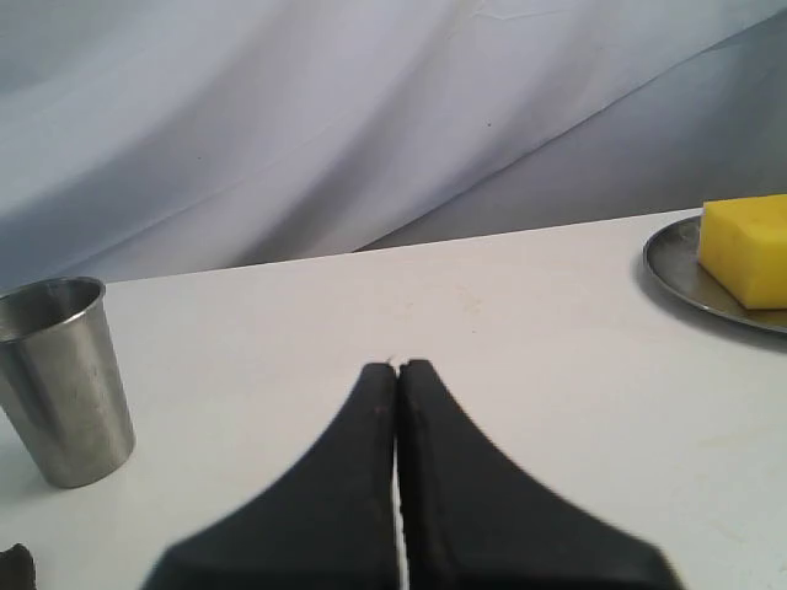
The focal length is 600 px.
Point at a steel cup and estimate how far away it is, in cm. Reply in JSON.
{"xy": [68, 376], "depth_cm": 36.0}
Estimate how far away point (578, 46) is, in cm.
78.3
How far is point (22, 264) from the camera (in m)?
0.774
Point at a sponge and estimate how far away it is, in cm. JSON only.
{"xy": [750, 246], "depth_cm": 47.0}
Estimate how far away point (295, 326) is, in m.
0.560
